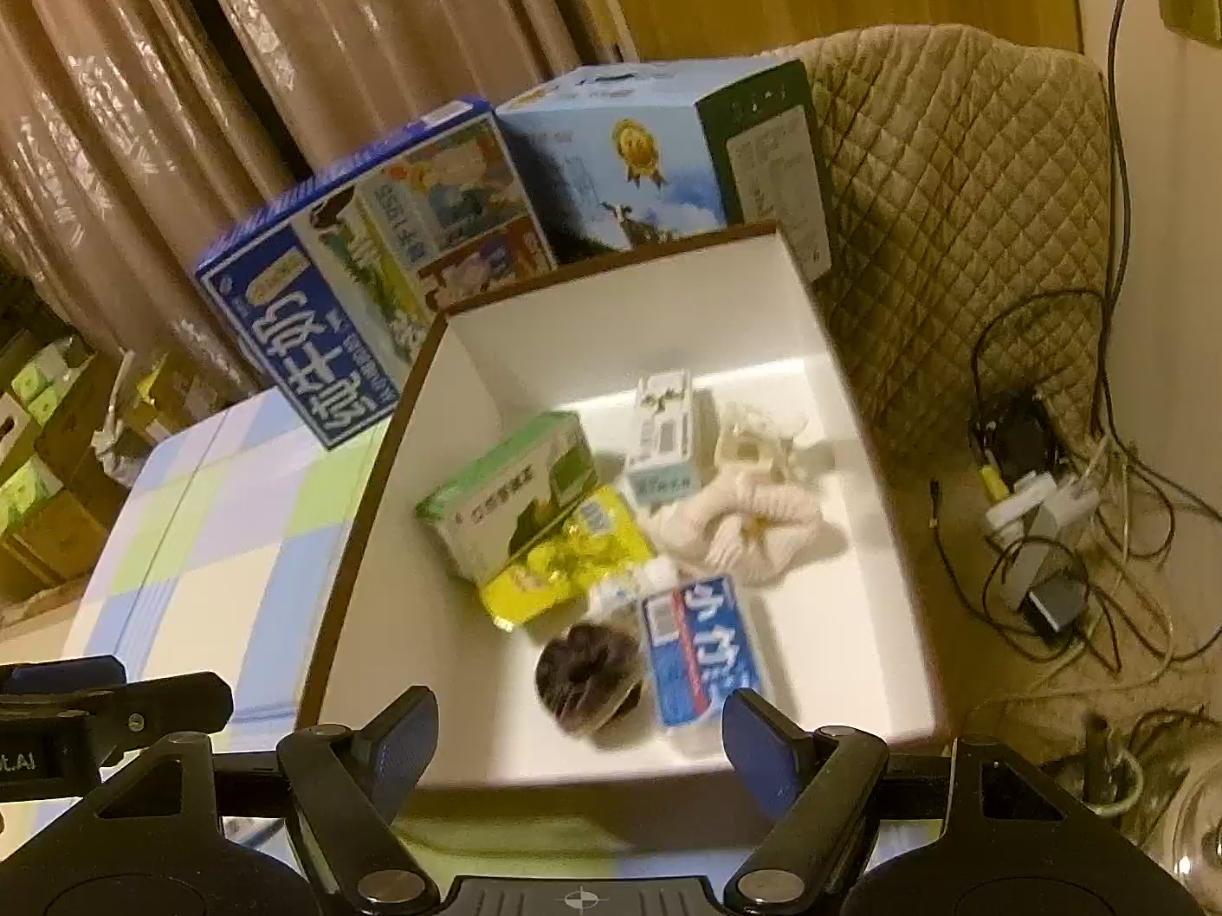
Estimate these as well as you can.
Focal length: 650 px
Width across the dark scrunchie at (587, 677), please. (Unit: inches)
2.3 in
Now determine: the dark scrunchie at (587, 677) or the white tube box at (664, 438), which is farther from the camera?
the white tube box
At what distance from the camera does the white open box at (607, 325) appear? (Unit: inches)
17.6 in
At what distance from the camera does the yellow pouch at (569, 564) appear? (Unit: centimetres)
38.8 cm
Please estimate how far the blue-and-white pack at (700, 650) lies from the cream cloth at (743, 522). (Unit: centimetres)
7.2 cm
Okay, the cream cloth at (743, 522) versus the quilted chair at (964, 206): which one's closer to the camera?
the cream cloth
